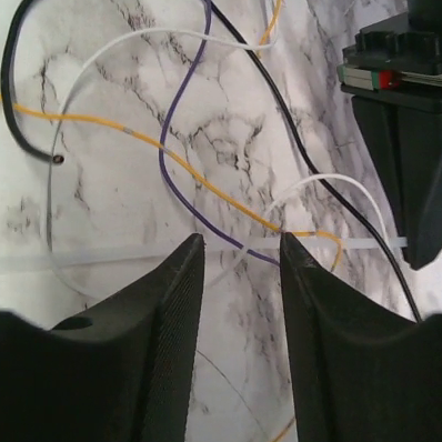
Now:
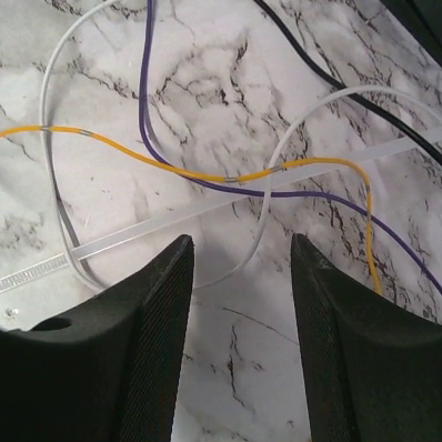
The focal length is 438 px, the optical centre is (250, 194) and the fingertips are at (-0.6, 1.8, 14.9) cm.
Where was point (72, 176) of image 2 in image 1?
[99, 180]
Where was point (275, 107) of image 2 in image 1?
[269, 185]
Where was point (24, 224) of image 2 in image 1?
[39, 212]
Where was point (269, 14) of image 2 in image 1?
[283, 111]
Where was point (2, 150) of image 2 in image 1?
[41, 130]
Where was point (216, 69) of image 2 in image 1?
[236, 136]
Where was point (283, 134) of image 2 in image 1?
[269, 206]
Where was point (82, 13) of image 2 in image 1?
[150, 42]
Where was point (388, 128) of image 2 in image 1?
[333, 231]
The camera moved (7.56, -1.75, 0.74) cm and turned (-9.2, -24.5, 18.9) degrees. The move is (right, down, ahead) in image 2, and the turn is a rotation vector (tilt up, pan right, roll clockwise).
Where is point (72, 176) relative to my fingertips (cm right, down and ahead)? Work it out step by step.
Match in image 1: (99, 180)
Lens distortion: small
Corrected for the turn = (99, 180) rotated by (9.2, 24.5, -18.9) degrees = (280, 129)
Shift in x = 280 − 72 = 208 px
Pixels from centre = 280 − 250 = 30 px
Depth = (focal length × move right − pixels from centre × move ahead) / shift = (438 × 7.56 − 30 × 0.74) / 208 = (3311.28 − 22.2) / 208 = 3289.08 / 208 = 15.8 cm
Right of the camera = (x − centre x) × depth / focal length = (72 − 250) × 15.8 / 438 = -6.4 cm
Down from the camera = (y − centre y) × depth / focal length = (176 − 194) × 15.8 / 438 = -0.6 cm
From the fingertips = (right, down, depth) − fingertips = (-6.4, -0.6, 15.8) − (-0.6, 1.8, 14.9) = (-5.8, -2.4, 0.9) cm
Between the fingers? no
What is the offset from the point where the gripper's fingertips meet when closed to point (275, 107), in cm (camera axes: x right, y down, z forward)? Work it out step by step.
Match in image 1: (269, 185)
Lens distortion: small
Corrected for the turn = (269, 185) rotated by (9.2, 24.5, -18.9) degrees = (454, 68)
Shift in x = 454 − 275 = 179 px
Pixels from centre = 454 − 250 = 204 px
Depth = (focal length × move right − pixels from centre × move ahead) / shift = (438 × 7.56 − 204 × 0.74) / 179 = (3311.28 − 150.96) / 179 = 3160.32 / 179 = 17.7 cm
Right of the camera = (x − centre x) × depth / focal length = (275 − 250) × 17.7 / 438 = 1.0 cm
Down from the camera = (y − centre y) × depth / focal length = (107 − 194) × 17.7 / 438 = -3.5 cm
From the fingertips = (right, down, depth) − fingertips = (1.0, -3.5, 17.7) − (-0.6, 1.8, 14.9) = (1.6, -5.3, 2.8) cm
Between the fingers? no
